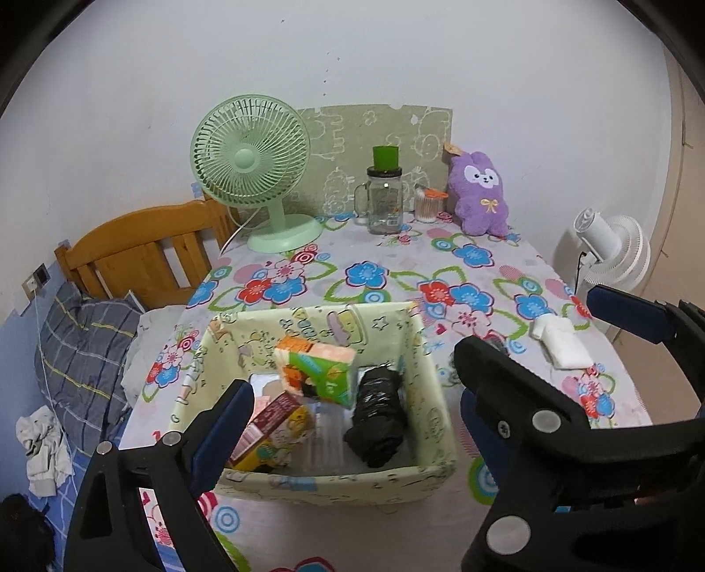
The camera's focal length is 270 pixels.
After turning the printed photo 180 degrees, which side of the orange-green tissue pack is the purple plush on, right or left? left
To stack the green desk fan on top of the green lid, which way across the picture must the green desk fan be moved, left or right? right
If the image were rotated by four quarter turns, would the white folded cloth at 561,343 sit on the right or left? right
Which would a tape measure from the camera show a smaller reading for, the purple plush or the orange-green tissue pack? the orange-green tissue pack
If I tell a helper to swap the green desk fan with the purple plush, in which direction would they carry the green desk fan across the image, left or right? right
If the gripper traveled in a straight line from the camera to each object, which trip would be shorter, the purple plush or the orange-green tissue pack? the orange-green tissue pack
